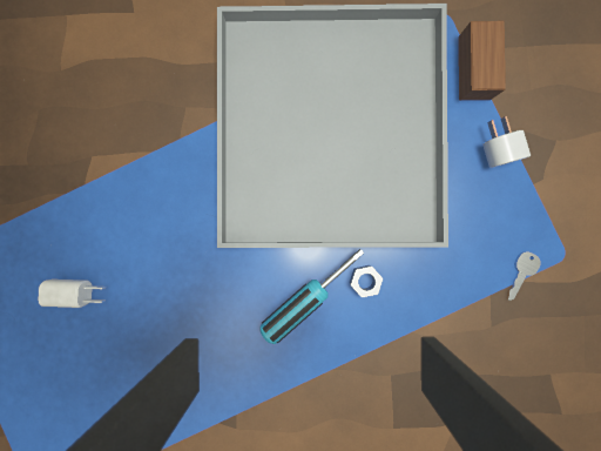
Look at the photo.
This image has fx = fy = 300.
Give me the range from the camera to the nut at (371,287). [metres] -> Roughly 0.284 metres.
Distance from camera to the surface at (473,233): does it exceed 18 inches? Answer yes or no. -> No.
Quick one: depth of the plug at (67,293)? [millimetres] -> Roughly 274 millimetres.
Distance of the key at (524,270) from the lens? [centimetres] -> Roughly 28.6 centimetres.
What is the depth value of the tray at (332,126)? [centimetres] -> Roughly 29.0 centimetres.
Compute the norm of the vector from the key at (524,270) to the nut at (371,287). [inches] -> Roughly 5.7 inches.
